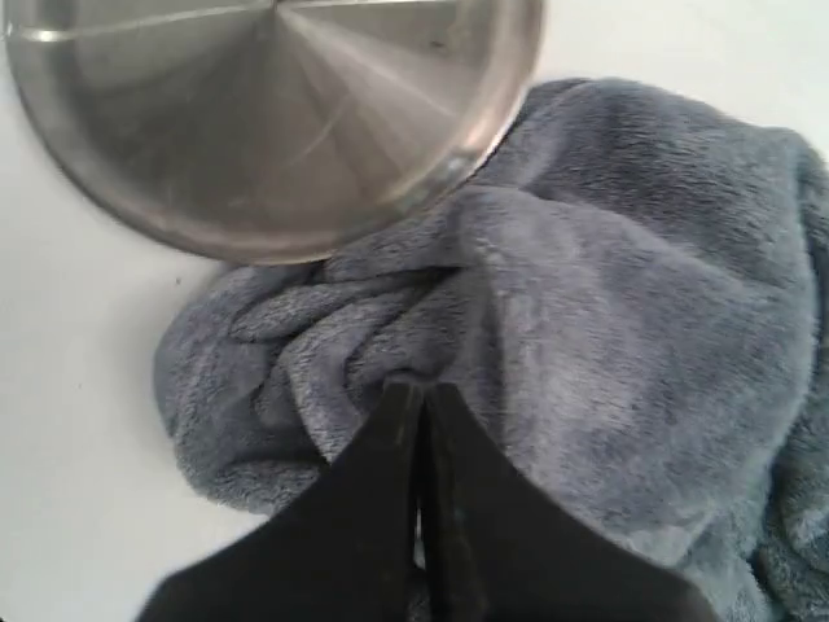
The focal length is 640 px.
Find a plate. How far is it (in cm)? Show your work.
Location: (261, 117)
Opposite edges: (36, 132), (503, 132)
Size in the image = 503 - 36 = 467 px
Actual size: about 22.7 cm
Depth = focal length * actual size / size in the image = 640 * 22.7 / 467 = 31.1 cm
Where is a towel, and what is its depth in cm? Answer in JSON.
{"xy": [622, 287], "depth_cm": 20.5}
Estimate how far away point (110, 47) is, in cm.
31.7
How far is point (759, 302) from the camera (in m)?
0.20
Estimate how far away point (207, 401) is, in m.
0.27
